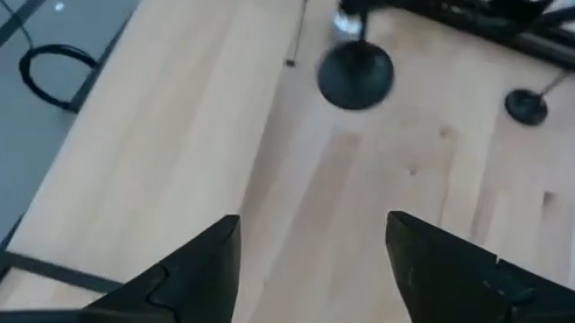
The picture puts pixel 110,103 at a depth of 403 mm.
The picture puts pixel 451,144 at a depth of 595 mm.
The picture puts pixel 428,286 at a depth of 84 mm.
